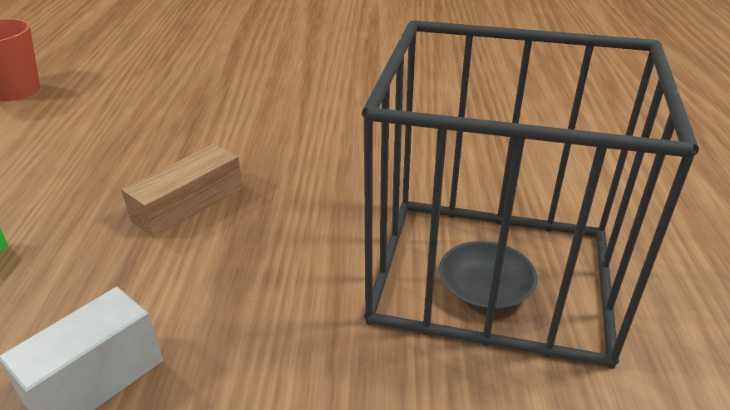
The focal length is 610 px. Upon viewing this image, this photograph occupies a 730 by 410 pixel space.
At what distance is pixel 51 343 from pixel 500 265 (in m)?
0.299

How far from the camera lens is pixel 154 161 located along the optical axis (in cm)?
66.9

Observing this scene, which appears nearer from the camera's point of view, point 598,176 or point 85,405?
point 598,176

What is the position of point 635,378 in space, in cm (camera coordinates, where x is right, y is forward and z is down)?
(19.3, 43.5, 12.4)

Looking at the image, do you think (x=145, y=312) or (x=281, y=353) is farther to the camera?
(x=281, y=353)

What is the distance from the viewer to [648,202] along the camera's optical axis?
1.353ft

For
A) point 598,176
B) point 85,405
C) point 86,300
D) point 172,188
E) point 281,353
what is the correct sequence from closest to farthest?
1. point 598,176
2. point 85,405
3. point 281,353
4. point 86,300
5. point 172,188

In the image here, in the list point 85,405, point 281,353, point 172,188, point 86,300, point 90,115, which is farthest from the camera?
point 90,115

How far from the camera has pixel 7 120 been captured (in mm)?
744

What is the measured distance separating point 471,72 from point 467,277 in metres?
0.418

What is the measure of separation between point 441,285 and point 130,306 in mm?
243

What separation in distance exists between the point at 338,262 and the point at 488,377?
0.165 m

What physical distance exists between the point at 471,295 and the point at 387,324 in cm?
7.7

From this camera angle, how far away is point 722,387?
1.407ft

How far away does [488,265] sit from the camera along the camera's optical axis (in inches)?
20.68

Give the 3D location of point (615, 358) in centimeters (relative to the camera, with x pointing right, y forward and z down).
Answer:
(17.8, 43.5, 11.0)

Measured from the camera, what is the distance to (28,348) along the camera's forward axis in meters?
0.392

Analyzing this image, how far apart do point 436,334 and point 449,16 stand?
2.308ft

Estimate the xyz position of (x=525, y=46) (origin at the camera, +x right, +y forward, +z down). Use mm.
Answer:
(124, 472, -123)

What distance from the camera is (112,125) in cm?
73.3

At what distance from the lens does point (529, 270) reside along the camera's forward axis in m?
0.504

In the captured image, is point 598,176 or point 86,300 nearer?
point 598,176

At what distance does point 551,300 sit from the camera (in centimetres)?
49.7
